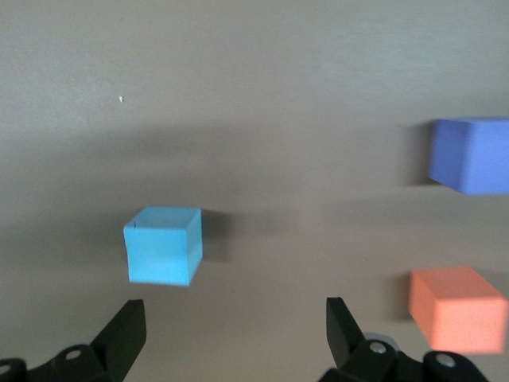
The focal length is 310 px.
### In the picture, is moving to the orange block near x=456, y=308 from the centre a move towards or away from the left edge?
away from

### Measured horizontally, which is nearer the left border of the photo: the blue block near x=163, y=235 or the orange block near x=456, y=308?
the blue block

